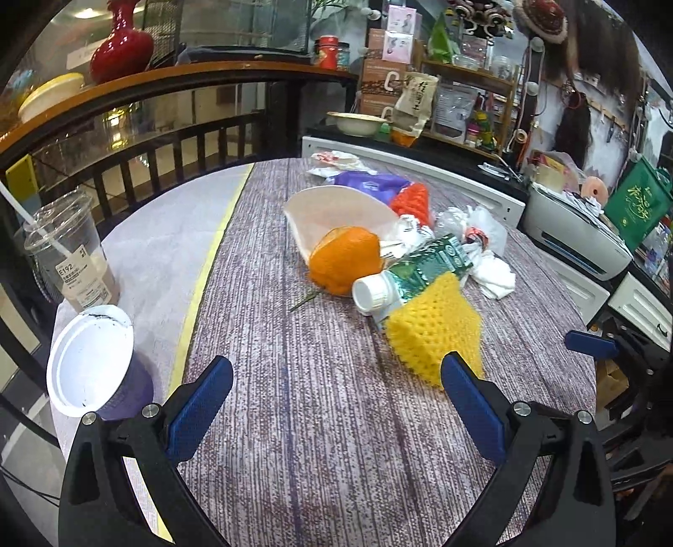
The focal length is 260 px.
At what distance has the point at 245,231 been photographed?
33.1cm

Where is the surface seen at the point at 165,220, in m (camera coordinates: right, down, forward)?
(-0.279, -0.101, 0.345)

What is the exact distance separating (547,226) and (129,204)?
161.7 centimetres

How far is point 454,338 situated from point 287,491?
154 mm

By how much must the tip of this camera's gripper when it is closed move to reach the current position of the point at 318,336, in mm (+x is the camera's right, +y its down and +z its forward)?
(-16, 11, 86)

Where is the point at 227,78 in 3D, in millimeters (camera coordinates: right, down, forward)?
(-342, -633, 559)

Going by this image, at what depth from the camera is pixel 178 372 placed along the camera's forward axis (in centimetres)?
17.2

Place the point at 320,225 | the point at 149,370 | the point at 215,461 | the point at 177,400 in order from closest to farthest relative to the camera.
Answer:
the point at 177,400, the point at 215,461, the point at 149,370, the point at 320,225

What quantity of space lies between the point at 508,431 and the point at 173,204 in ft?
1.709

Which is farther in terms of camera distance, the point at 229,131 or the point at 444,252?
the point at 229,131

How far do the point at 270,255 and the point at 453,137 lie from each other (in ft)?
2.752

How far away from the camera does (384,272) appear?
0.201 metres

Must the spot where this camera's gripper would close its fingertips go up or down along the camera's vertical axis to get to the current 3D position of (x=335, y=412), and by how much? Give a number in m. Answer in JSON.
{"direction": "down", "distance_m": 0.058}

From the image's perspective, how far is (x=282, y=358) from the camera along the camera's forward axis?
19.7 cm

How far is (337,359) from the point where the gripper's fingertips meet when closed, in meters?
0.076

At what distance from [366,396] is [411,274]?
10.1 cm

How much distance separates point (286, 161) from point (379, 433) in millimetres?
608

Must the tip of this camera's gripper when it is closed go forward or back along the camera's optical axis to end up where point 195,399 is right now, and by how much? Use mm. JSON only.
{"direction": "back", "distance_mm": 56}

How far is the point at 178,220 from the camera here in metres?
0.347

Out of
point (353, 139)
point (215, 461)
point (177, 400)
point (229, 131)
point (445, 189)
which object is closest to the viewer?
point (177, 400)

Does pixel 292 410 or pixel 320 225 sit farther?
pixel 320 225

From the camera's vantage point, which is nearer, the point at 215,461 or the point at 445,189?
the point at 215,461

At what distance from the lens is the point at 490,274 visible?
27.6 centimetres

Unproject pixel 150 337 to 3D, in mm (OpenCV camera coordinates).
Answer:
(-174, 51, 190)

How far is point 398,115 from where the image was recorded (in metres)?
0.709

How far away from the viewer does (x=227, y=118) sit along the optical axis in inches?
43.19

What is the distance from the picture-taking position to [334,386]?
18.3cm
